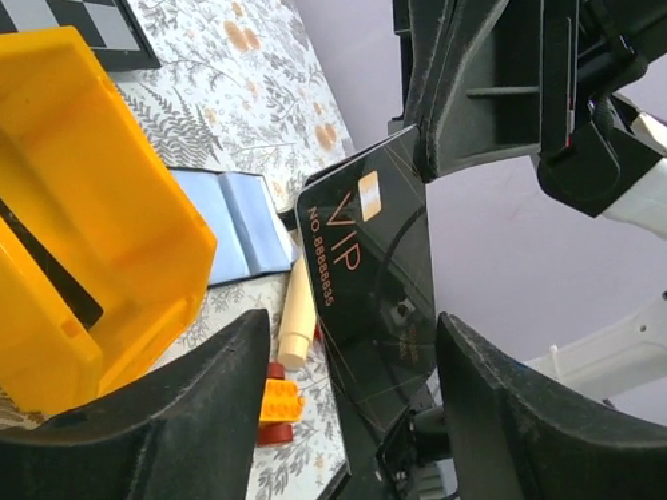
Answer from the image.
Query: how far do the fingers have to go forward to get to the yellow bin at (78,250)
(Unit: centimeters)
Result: About 13 centimeters along the axis.
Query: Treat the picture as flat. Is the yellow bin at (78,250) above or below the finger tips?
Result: In the picture, the yellow bin at (78,250) is above the finger tips.
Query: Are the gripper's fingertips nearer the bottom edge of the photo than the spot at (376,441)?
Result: No.
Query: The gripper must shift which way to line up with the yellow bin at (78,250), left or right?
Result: Hmm, left.
